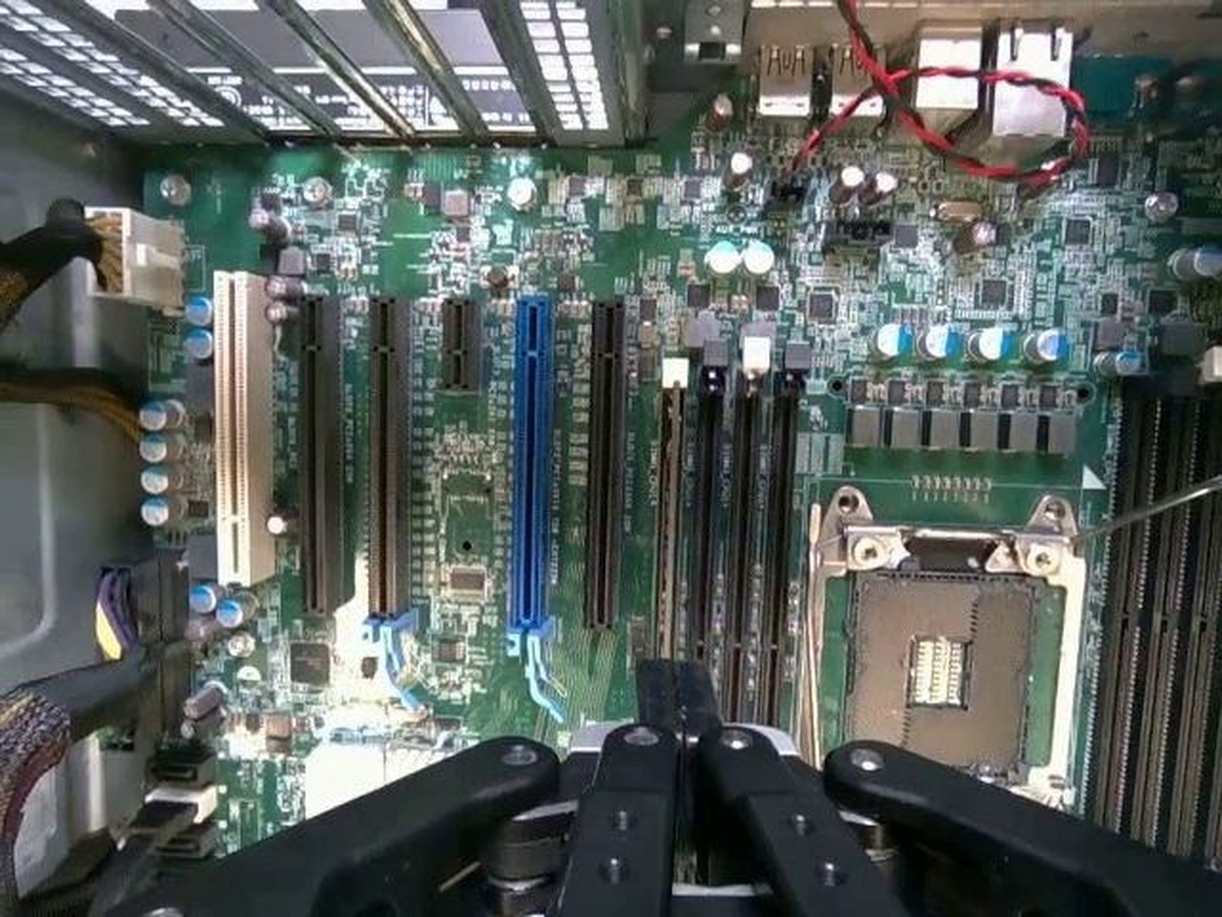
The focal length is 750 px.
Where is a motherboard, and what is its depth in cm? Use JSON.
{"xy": [516, 425], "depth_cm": 20.6}
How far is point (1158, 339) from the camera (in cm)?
19.8
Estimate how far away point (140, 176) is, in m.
0.212
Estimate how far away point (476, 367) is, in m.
0.206
